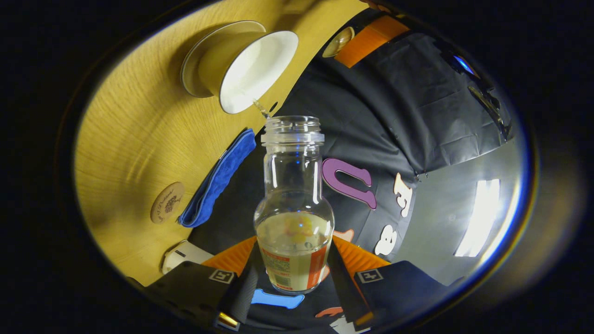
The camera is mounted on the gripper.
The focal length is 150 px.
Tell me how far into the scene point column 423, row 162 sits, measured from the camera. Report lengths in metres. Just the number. 1.049
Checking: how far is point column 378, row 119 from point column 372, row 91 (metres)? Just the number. 0.252
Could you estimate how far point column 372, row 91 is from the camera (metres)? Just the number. 0.600
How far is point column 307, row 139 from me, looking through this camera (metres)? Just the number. 0.081
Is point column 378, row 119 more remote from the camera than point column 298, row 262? Yes.
